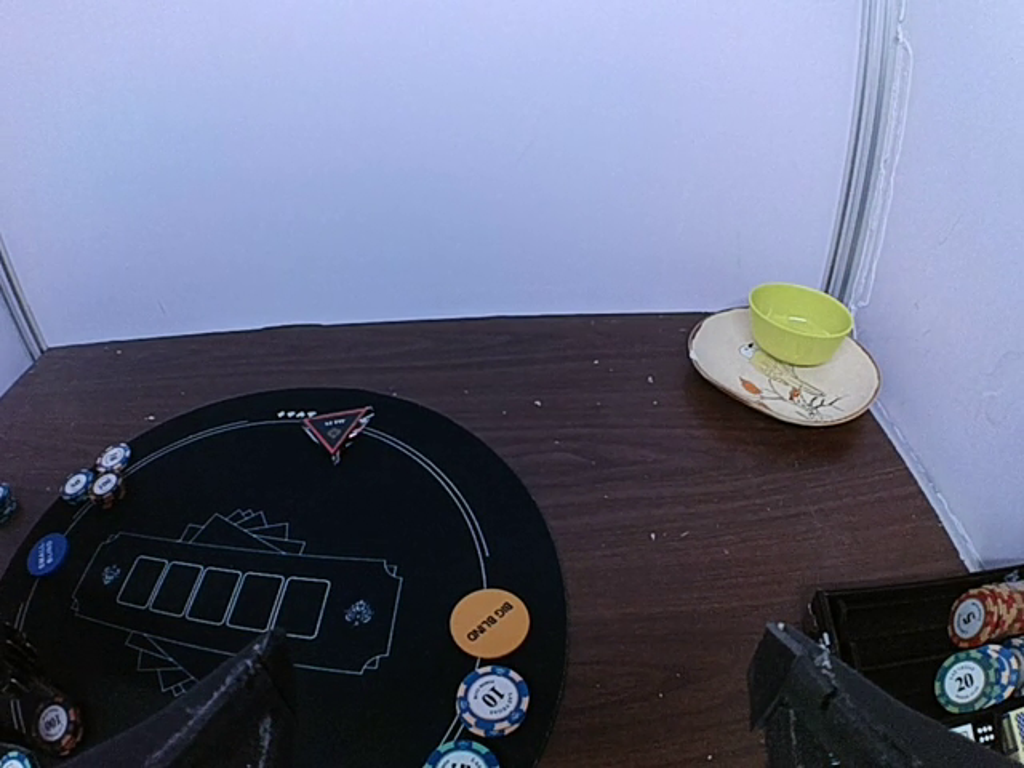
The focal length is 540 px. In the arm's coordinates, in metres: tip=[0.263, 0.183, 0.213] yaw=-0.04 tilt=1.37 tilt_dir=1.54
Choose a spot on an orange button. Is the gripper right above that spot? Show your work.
Orange button: pixel (490, 621)
Going straight down, the gripper lands: below the picture
Gap right in the picture ≈ -0.033 m
Gap up in the picture ≈ 0.125 m
Picture right, in the arm's axes = (cos(yaw), sin(yaw)) = (cos(-0.04), sin(-0.04)) = (0.999, -0.040)
Picture up, in the arm's axes = (-sin(yaw), cos(yaw)) = (0.040, 0.999)
Move = gap right × picture right + gap up × picture up = -0.033 × (0.999, -0.040) + 0.125 × (0.040, 0.999) = (-0.028, 0.126) m
New position = tip + move = (0.263, 0.183) + (-0.028, 0.126) = (0.235, 0.309) m
Length of the move = √((-0.028)² + 0.126²) = 0.129 m
Lined up (within 0.02 m)? 0.129 ≥ 0.02, so no
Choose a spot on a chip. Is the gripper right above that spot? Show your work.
Chip: pixel (493, 698)
Going straight down, the gripper lands: below the picture
Gap right in the picture ≈ -0.030 m
Gap up in the picture ≈ 0.071 m
Picture right, in the arm's axes = (cos(yaw), sin(yaw)) = (cos(-0.04), sin(-0.04)) = (0.999, -0.040)
Picture up, in the arm's axes = (-sin(yaw), cos(yaw)) = (0.040, 0.999)
Move = gap right × picture right + gap up × picture up = -0.030 × (0.999, -0.040) + 0.071 × (0.040, 0.999) = (-0.027, 0.072) m
New position = tip + move = (0.263, 0.183) + (-0.027, 0.072) = (0.236, 0.255) m
Length of the move = √((-0.027)² + 0.072²) = 0.077 m
Lined up (within 0.02 m)? 0.077 ≥ 0.02, so no
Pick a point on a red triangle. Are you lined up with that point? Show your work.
Red triangle: pixel (338, 428)
Going straight down, the gripper lands: below the picture
Gap right in the picture ≈ -0.179 m
Gap up in the picture ≈ 0.313 m
Picture right, in the arm's axes = (cos(yaw), sin(yaw)) = (cos(-0.04), sin(-0.04)) = (0.999, -0.040)
Picture up, in the arm's axes = (-sin(yaw), cos(yaw)) = (0.040, 0.999)
Move = gap right × picture right + gap up × picture up = -0.179 × (0.999, -0.040) + 0.313 × (0.040, 0.999) = (-0.166, 0.320) m
New position = tip + move = (0.263, 0.183) + (-0.166, 0.320) = (0.097, 0.503) m
Length of the move = √((-0.166)² + 0.320²) = 0.360 m
Lined up (within 0.02 m)? 0.360 ≥ 0.02, so no
